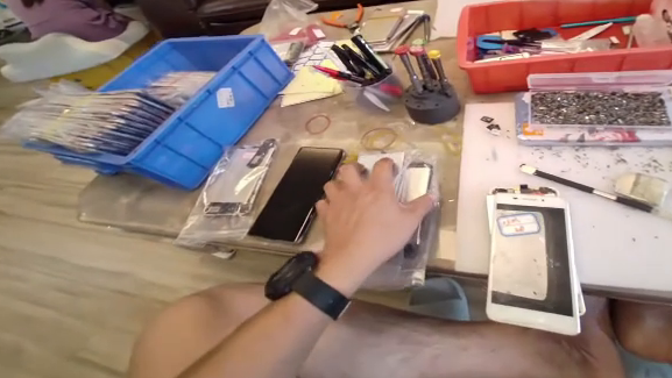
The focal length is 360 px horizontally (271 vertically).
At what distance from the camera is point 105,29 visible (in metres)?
1.740

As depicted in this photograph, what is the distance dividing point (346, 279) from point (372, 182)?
122 mm

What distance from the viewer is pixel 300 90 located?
2.099 ft

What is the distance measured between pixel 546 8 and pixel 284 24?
563mm

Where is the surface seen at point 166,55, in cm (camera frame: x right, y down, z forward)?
(-34.0, -34.9, 72.4)

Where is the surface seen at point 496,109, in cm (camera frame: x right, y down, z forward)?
(21.4, -13.2, 44.6)

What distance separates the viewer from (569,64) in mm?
385

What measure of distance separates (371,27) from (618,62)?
1.473ft

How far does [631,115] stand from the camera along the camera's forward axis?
1.148 feet

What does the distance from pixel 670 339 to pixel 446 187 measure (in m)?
0.329

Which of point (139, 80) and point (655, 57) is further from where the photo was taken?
point (139, 80)

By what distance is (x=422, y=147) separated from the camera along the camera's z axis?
468 mm

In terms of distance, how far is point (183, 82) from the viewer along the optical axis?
659 mm

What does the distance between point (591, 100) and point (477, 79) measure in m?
0.145

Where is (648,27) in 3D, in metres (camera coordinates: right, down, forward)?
(0.445, -0.288, 0.393)

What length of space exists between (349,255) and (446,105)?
274mm

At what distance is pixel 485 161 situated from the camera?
422 millimetres

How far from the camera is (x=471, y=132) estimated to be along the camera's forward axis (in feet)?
1.464

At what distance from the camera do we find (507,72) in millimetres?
422
